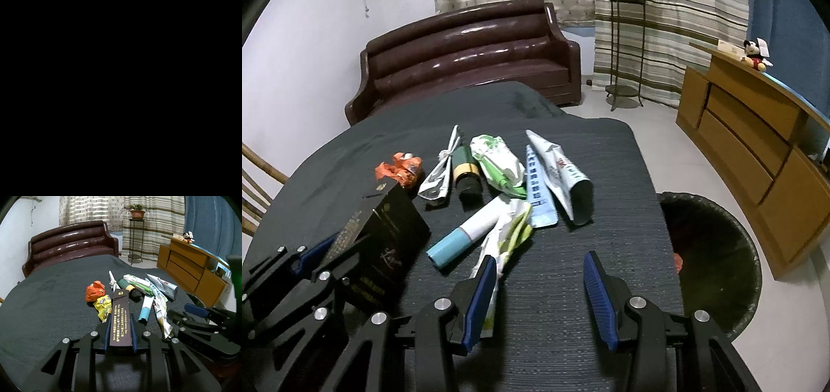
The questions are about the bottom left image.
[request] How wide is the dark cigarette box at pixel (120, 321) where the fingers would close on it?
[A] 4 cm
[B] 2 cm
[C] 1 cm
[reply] B
